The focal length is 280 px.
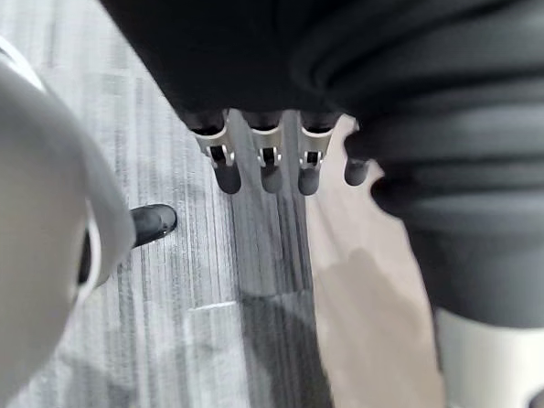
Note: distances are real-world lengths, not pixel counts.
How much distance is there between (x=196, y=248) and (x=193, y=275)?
5.5 cm

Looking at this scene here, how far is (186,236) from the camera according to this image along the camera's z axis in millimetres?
568

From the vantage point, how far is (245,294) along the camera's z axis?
58.6 cm

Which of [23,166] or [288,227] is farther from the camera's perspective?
[288,227]

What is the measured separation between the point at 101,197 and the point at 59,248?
0.056m

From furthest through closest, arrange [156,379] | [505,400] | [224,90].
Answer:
1. [156,379]
2. [224,90]
3. [505,400]

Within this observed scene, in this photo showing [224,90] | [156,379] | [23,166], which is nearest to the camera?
[224,90]

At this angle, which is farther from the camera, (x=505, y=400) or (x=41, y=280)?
(x=41, y=280)

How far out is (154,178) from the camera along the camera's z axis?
1.846 feet

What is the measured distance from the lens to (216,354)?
1.834 ft

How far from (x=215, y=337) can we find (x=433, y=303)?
570 mm

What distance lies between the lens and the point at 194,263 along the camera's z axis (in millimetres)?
566

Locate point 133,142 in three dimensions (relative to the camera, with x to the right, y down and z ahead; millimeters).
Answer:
(-273, -121, 560)

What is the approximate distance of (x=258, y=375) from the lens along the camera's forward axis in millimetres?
570

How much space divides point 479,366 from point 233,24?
9.6cm

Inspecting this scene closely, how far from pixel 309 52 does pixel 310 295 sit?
24.00 inches

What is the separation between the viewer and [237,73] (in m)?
0.078

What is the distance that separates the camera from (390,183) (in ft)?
0.224

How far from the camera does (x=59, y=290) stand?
0.161 meters

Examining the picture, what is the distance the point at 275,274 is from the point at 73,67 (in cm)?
57.7

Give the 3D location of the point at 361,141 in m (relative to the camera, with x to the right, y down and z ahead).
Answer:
(0.023, -0.016, 0.069)

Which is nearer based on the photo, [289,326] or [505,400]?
[505,400]

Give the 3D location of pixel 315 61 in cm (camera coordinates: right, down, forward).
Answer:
(1.0, -3.2, 6.3)
